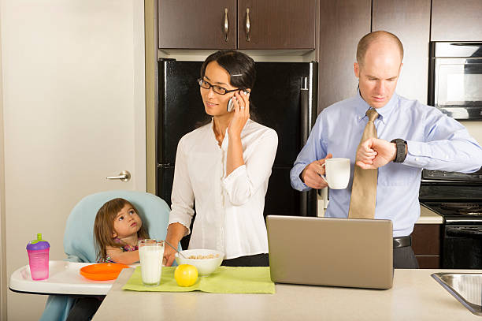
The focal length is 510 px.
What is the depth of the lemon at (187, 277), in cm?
139.4
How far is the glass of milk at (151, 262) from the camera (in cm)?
140.2
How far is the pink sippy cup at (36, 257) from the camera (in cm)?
182.0
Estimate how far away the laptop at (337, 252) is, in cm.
134.1
